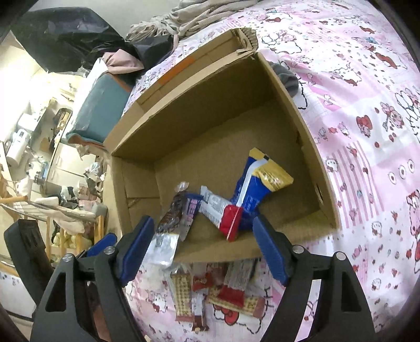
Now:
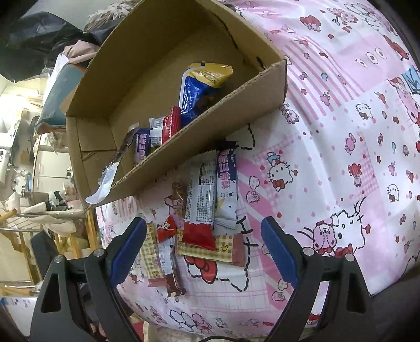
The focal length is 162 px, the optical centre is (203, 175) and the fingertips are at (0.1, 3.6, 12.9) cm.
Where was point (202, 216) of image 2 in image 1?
[239, 284]
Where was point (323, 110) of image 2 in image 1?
[347, 223]
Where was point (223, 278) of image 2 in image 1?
[242, 323]
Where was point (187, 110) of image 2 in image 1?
[248, 209]
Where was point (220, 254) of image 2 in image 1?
[246, 309]
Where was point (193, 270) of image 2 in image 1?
[218, 314]
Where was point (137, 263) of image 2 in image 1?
[163, 296]
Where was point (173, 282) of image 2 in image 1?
[200, 321]
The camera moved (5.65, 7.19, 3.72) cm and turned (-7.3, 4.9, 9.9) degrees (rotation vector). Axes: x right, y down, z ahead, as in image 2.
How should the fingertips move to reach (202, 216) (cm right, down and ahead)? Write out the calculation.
Match in image 1: (239, 284)
Lens distortion: too large to triangulate
Depth ≈ 16.2 cm
Right of the camera = (x − centre x) × depth ÷ focal length = (202 − 203) × 16.2 ÷ 162 = -0.1 cm
Down from the camera = (y − centre y) × depth ÷ focal length = (216 − 175) × 16.2 ÷ 162 = 4.1 cm
From the fingertips = (right, down, depth) − fingertips = (-0.1, 4.1, 16.2) − (0.1, 3.6, 12.9) = (-0.2, 0.5, 3.3) cm
Is that point where the fingertips would close? no
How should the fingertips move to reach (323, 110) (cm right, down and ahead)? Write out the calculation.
Match in image 1: (347, 223)
Lens distortion: too large to triangulate
Depth ≈ 11.3 cm
Right of the camera ≈ 11.3 cm
Down from the camera ≈ -6.1 cm
From the fingertips = (right, down, depth) − fingertips = (11.3, -6.1, 11.3) − (0.1, 3.6, 12.9) = (11.2, -9.7, -1.6) cm
Is that point where the fingertips would close? no
